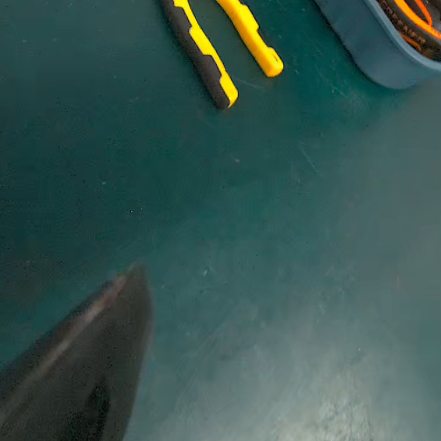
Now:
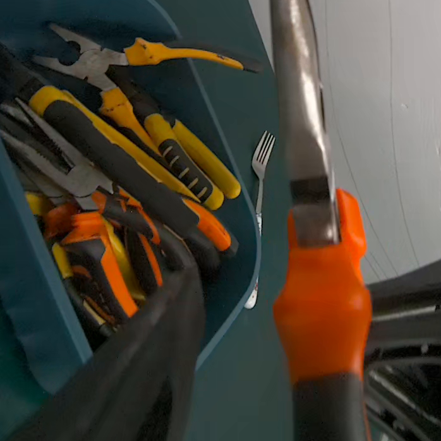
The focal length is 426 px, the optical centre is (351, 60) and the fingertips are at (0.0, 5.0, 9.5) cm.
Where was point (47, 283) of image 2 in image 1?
out of view
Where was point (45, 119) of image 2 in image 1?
out of view
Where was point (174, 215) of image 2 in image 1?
out of view
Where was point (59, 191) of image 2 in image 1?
out of view
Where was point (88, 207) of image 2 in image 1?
out of view
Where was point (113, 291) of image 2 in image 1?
[398, 6]
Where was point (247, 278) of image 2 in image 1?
out of view
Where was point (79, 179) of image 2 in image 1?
out of view
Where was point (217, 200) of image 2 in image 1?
out of view
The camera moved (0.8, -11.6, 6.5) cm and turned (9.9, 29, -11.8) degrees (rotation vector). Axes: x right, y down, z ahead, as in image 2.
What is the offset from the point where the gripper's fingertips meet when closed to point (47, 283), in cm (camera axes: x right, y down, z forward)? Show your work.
In image 1: out of view, so can't triangulate
Depth by eye ≈ 20.5 cm
Right of the camera ≈ -14.7 cm
Down from the camera ≈ 10.1 cm
From the fingertips = (right, down, depth) − fingertips = (-14.7, 10.1, 20.5) − (0.0, 5.0, 9.5) = (-14.7, 5.1, 11.0) cm
Is that point where the fingertips would close? no
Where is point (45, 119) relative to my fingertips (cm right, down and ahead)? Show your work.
In image 1: out of view, so can't triangulate
Depth by eye ≈ 25.4 cm
Right of the camera ≈ -18.3 cm
Down from the camera ≈ 3.3 cm
From the fingertips = (right, down, depth) − fingertips = (-18.3, 3.3, 25.4) − (0.0, 5.0, 9.5) = (-18.3, -1.7, 15.9) cm
Is that point where the fingertips would close? no
